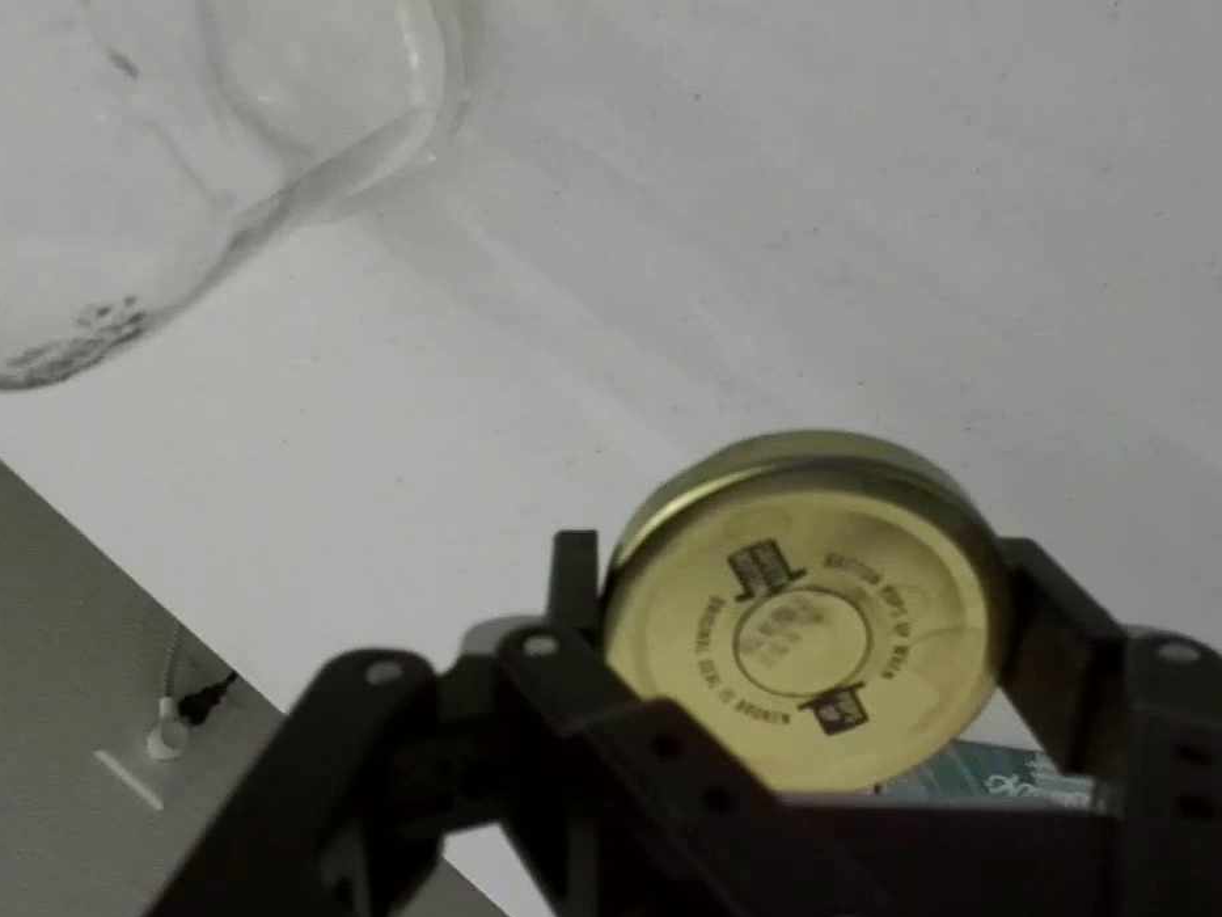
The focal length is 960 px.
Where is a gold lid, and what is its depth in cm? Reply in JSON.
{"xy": [808, 655], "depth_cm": 14.8}
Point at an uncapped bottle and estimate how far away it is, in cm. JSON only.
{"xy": [166, 170], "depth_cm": 29.4}
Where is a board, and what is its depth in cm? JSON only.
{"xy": [965, 288], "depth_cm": 25.9}
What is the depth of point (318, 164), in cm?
27.8
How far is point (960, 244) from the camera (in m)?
0.254
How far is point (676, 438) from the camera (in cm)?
30.1
